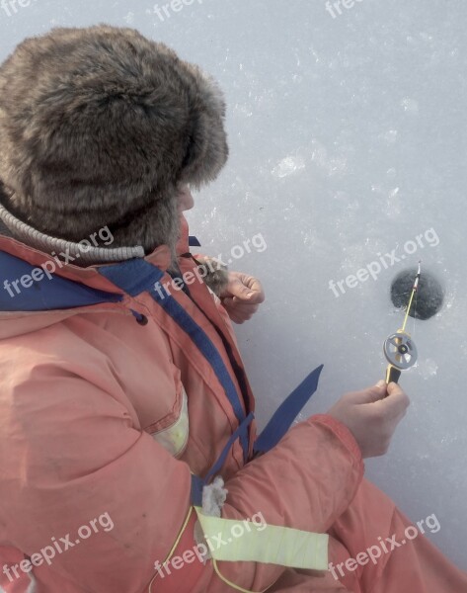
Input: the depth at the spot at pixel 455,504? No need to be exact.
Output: around 165 centimeters
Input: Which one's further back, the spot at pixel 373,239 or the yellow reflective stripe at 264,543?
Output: the spot at pixel 373,239
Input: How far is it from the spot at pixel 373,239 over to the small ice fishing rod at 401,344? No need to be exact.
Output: around 35 centimeters
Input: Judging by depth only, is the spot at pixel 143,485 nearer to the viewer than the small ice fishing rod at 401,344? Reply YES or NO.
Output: YES
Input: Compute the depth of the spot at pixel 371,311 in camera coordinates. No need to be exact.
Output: around 176 centimeters
